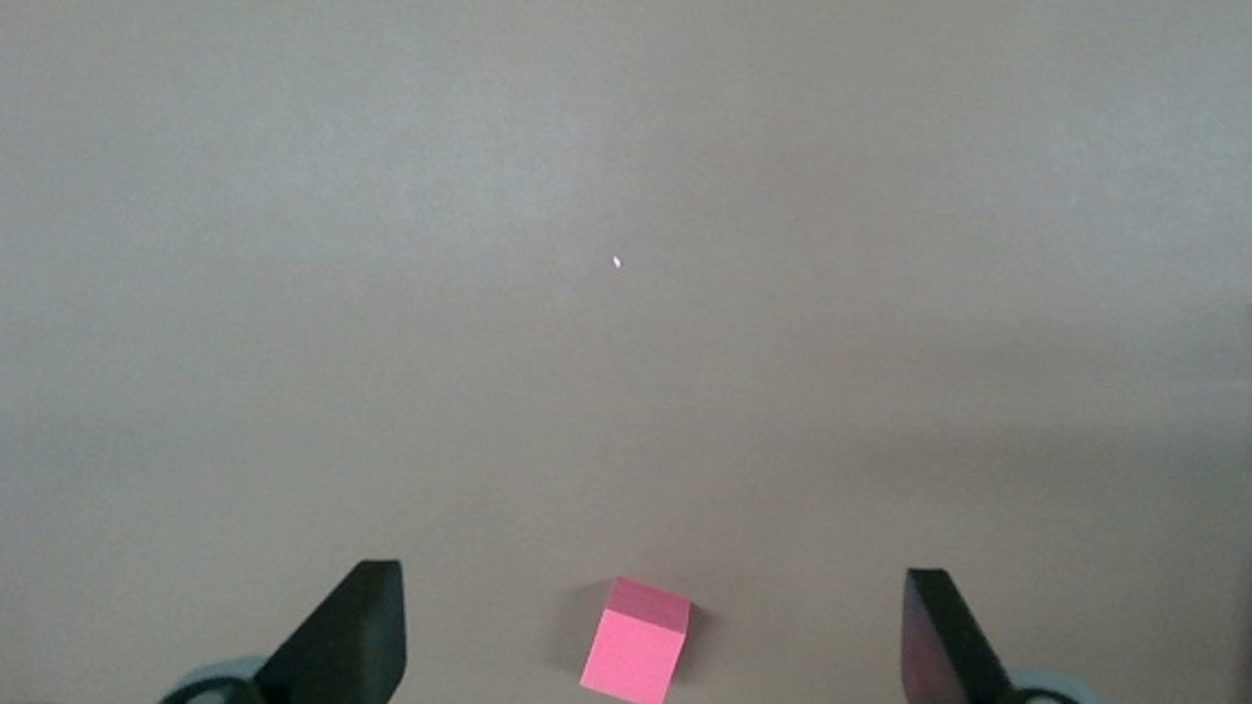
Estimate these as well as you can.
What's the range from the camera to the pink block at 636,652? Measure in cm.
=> Approximately 59.2 centimeters.
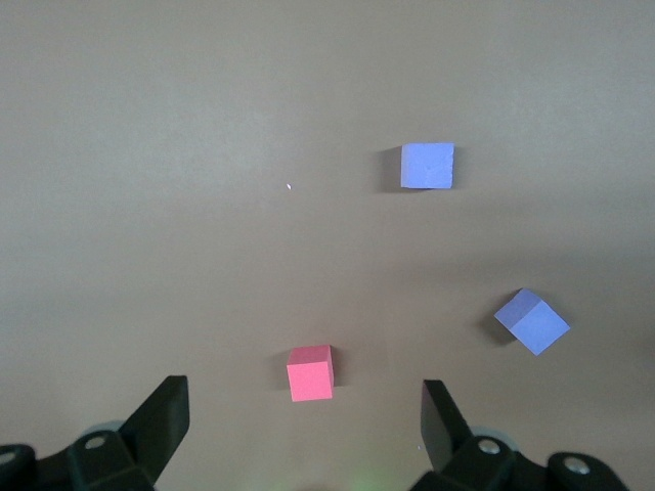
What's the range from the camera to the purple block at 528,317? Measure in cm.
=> Approximately 55.0 centimeters.
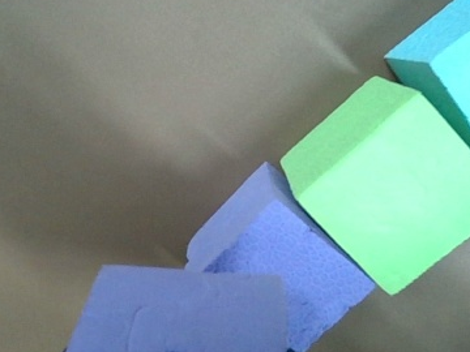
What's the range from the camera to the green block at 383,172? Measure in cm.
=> Approximately 19.1 centimeters.
